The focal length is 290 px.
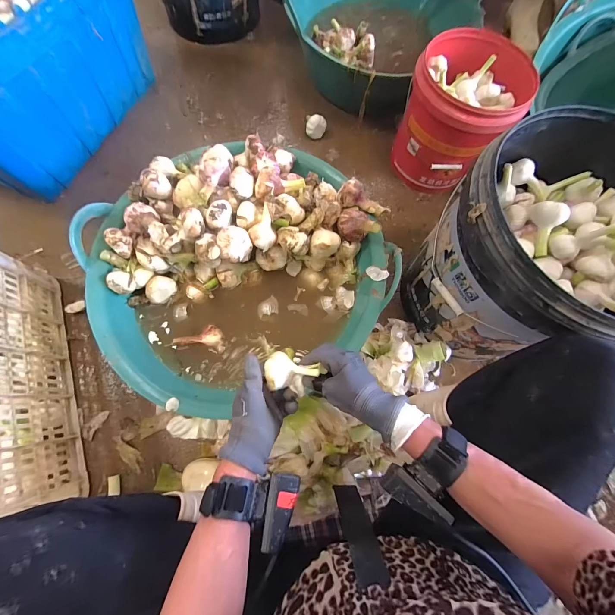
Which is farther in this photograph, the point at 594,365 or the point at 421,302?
the point at 421,302

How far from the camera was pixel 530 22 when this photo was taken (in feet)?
3.458

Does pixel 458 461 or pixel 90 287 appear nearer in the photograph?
pixel 458 461

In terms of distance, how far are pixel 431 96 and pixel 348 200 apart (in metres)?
0.304

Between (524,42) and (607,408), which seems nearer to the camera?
(607,408)

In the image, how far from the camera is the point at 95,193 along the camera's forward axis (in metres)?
0.782

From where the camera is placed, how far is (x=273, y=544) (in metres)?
0.287

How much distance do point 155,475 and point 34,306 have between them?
42.2 cm

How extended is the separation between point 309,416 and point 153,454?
0.358 m

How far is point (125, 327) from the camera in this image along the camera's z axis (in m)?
0.520

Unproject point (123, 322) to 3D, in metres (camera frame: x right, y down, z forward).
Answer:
(-0.331, 0.028, 0.523)

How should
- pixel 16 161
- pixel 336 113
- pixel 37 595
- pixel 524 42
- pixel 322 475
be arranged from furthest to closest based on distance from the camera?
1. pixel 524 42
2. pixel 336 113
3. pixel 16 161
4. pixel 322 475
5. pixel 37 595

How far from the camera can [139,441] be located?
0.593 m

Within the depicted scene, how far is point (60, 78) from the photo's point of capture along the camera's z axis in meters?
0.628

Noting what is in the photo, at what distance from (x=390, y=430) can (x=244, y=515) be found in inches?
6.72

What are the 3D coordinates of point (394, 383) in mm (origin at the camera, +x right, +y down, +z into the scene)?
(172, 149, 572)

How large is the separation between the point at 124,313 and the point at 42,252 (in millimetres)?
385

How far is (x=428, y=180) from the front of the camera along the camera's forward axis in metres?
0.802

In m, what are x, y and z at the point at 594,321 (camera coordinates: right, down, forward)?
(0.338, 0.016, 0.343)

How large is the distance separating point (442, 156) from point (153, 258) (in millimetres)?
711

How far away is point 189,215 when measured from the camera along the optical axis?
1.591 feet

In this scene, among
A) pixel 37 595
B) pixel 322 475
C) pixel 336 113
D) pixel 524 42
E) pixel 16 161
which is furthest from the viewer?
pixel 524 42

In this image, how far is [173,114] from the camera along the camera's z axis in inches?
34.52
